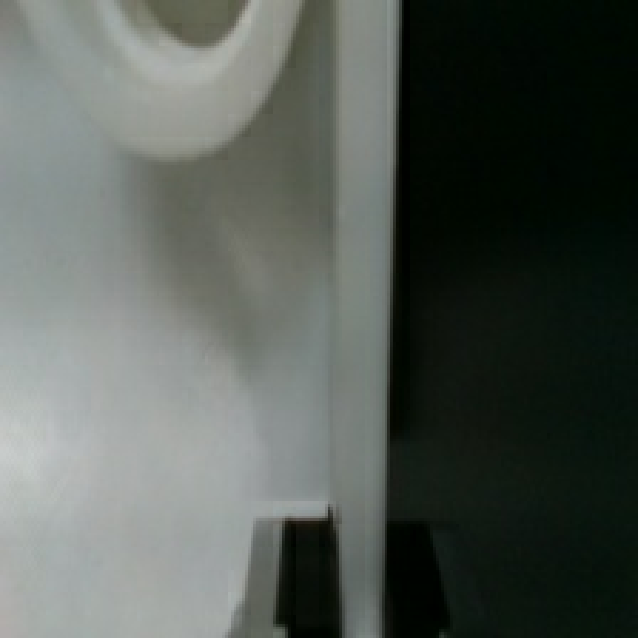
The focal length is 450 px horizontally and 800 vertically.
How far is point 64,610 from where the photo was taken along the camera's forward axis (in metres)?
0.118

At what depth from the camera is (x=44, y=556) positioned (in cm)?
11.5

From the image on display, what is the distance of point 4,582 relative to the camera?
11.6cm

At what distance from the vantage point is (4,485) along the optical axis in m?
0.110
